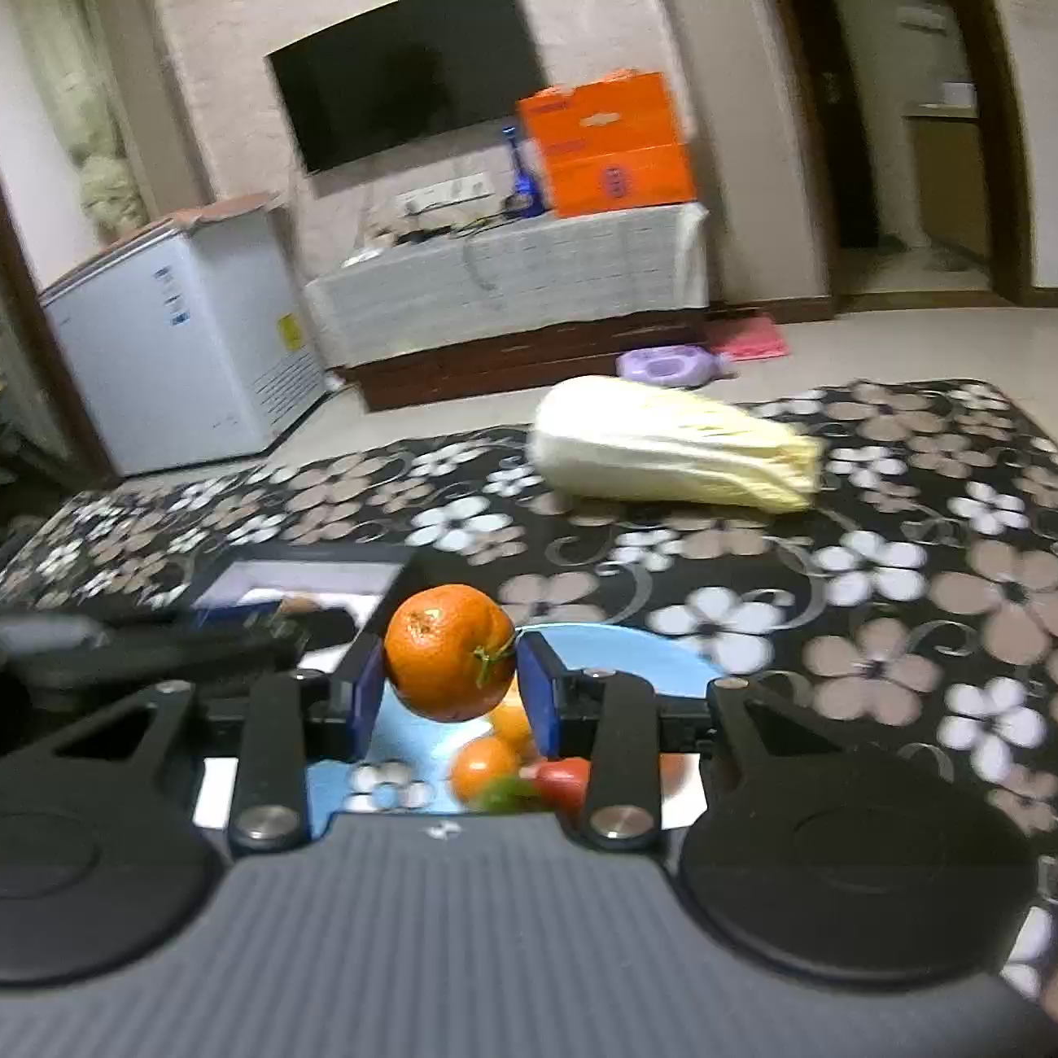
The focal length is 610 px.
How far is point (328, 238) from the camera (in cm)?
216.3
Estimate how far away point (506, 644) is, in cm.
13.9
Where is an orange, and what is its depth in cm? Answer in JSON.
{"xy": [450, 651], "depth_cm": 13.1}
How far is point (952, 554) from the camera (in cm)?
27.1
